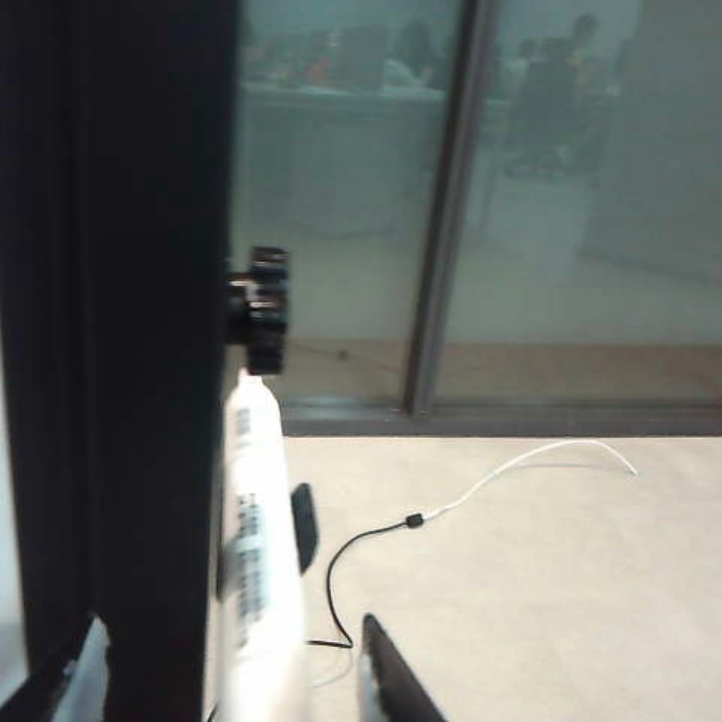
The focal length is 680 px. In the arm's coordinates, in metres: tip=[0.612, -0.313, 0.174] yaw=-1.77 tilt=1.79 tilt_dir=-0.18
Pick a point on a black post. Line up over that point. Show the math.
Black post: pixel (107, 331)
Going straight down, the gripper lands at: (230, 691)
Offset right in the picture ~ -0.023 m
Offset up in the picture ~ 0.020 m
Picture right, in the arm's axes = (cos(yaw), sin(yaw)) = (cos(-1.77), sin(-1.77)) = (-0.198, -0.980)
Picture up, in the arm's axes = (-sin(yaw), cos(yaw)) = (0.980, -0.198)
Move = offset right * picture right + offset up * picture up = -0.023 * (-0.198, -0.980) + 0.020 * (0.980, -0.198) = (0.024, 0.019) m
Goal = tip + move = (0.612, -0.313) + (0.024, 0.019) = (0.636, -0.294) m
Length of the move = sqrt(0.024**2 + 0.019**2) = 0.031 m
Lined up to begin with (within 0.02 m)? 0.031 >= 0.02, so no
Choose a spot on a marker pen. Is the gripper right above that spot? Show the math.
Marker pen: pixel (257, 527)
Going straight down, the gripper lands at: (230, 691)
Offset right in the picture ~ 0.001 m
Offset up in the picture ~ 0.036 m
Picture right, in the arm's axes = (cos(yaw), sin(yaw)) = (cos(-1.77), sin(-1.77)) = (-0.198, -0.980)
Picture up, in the arm's axes = (-sin(yaw), cos(yaw)) = (0.980, -0.198)
Move = offset right * picture right + offset up * picture up = 0.001 * (-0.198, -0.980) + 0.036 * (0.980, -0.198) = (0.035, -0.008) m
Goal = tip + move = (0.612, -0.313) + (0.035, -0.008) = (0.647, -0.321) m
Length of the move = sqrt(0.035**2 + (-0.008)**2) = 0.036 m
Lined up (within 0.02 m)? 0.036 >= 0.02, so no
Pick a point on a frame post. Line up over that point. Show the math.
Frame post: pixel (107, 300)
Going straight down, the gripper lands at: (230, 691)
Offset right in the picture ~ -0.022 m
Offset up in the picture ~ 0.020 m
Picture right, in the arm's axes = (cos(yaw), sin(yaw)) = (cos(-1.77), sin(-1.77)) = (-0.198, -0.980)
Picture up, in the arm's axes = (-sin(yaw), cos(yaw)) = (0.980, -0.198)
Move = offset right * picture right + offset up * picture up = -0.022 * (-0.198, -0.980) + 0.020 * (0.980, -0.198) = (0.024, 0.018) m
Goal = tip + move = (0.612, -0.313) + (0.024, 0.018) = (0.636, -0.295) m
Length of the move = sqrt(0.024**2 + 0.018**2) = 0.030 m
Lined up to begin with (within 0.02 m)? 0.030 >= 0.02, so no
